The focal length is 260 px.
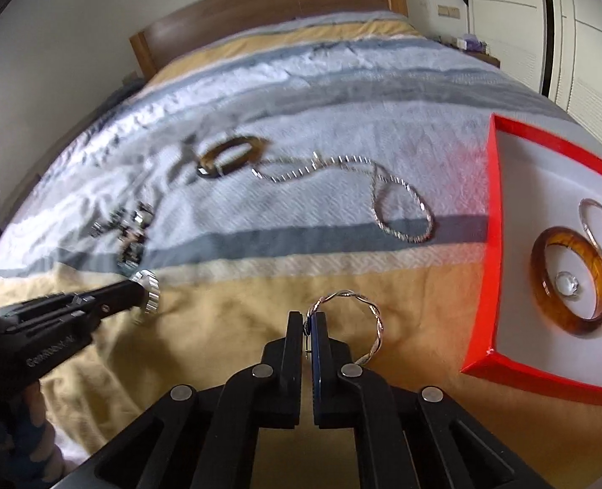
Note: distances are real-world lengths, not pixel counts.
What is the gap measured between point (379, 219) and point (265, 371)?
11.7 cm

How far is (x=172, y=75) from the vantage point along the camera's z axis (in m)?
1.042

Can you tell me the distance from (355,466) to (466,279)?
4.30 inches

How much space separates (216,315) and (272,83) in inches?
18.30

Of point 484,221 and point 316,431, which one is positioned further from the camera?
point 484,221

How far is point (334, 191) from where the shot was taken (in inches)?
7.17

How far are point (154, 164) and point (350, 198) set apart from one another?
27.8cm

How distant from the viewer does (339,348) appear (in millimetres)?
92

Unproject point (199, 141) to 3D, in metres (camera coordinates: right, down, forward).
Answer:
(-0.136, -0.139, 0.310)

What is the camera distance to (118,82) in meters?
1.404

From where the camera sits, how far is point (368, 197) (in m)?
0.172

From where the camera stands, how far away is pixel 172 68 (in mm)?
1077

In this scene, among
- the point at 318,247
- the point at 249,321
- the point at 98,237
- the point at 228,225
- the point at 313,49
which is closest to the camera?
the point at 249,321

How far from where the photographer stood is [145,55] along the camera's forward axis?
4.105ft

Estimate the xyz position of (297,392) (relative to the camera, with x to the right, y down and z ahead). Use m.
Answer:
(-0.001, 0.046, 0.072)

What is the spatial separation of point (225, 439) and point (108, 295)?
0.133 meters

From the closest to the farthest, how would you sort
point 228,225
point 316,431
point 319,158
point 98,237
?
point 316,431 → point 228,225 → point 319,158 → point 98,237

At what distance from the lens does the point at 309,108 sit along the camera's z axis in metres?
0.291

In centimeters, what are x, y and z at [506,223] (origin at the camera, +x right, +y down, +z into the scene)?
(13.4, -1.5, 13.1)

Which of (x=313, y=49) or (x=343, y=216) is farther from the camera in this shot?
(x=313, y=49)

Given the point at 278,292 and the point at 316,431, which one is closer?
the point at 316,431

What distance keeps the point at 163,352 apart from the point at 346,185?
16.6 cm

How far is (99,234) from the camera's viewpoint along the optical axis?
0.239 metres
